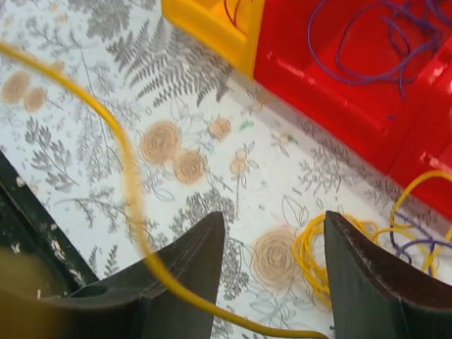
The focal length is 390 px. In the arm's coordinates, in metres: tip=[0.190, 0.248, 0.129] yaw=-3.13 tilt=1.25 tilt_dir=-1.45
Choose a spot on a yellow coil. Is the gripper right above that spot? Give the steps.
Yellow coil: at (307, 257)
Spot straight below the gripper: (331, 261)
Gap right in the picture ≈ -0.016 m
Gap up in the picture ≈ 0.003 m
Picture right, in the arm's axes = (cos(yaw), sin(yaw)) = (cos(-3.13), sin(-3.13)) = (-1.000, -0.012)
Picture up, in the arm's axes = (-sin(yaw), cos(yaw)) = (0.012, -1.000)
Move = gap right × picture right + gap up × picture up = -0.016 × (-1.000, -0.012) + 0.003 × (0.012, -1.000) = (0.016, -0.003) m
New position = tip + move = (0.190, 0.248) + (0.016, -0.003) = (0.206, 0.245) m
Distance to move = √(0.016² + (-0.003)²) = 0.016 m
Lined up (within 0.02 m)? 0.016 < 0.02, so yes
